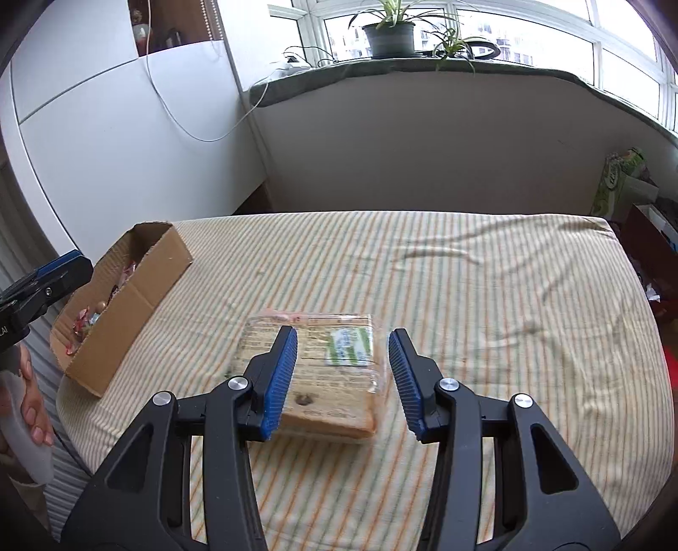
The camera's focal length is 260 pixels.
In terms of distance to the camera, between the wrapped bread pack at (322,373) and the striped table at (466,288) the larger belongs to the striped table.
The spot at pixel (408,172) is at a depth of 67.6 centimeters.
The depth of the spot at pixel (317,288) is 25.7 centimeters.
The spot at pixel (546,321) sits 17.2 centimeters from the camera.
